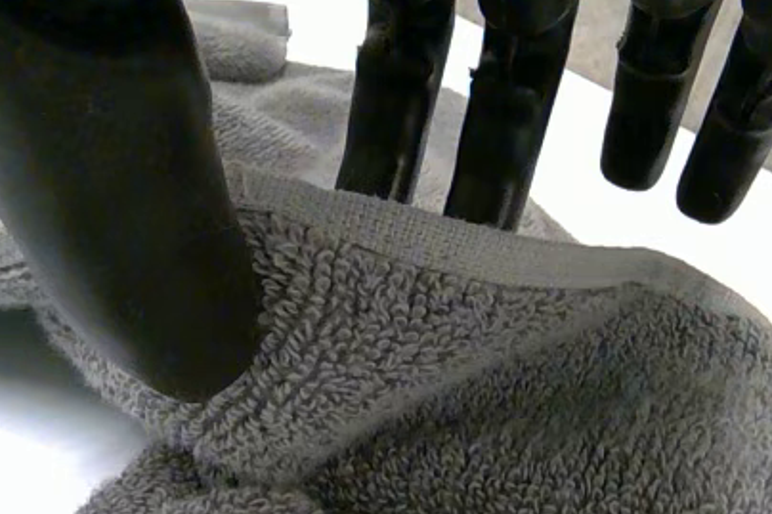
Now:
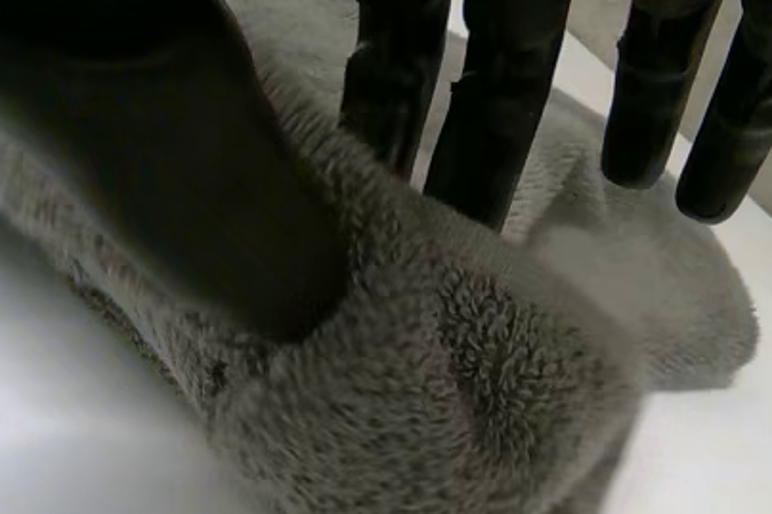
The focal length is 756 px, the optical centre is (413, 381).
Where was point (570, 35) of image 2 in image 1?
hidden
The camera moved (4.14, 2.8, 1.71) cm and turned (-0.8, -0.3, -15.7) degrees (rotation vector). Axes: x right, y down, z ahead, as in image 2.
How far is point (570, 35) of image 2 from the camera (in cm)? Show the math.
Match in image 1: hidden, so can't triangulate
Depth: about 69.8 cm
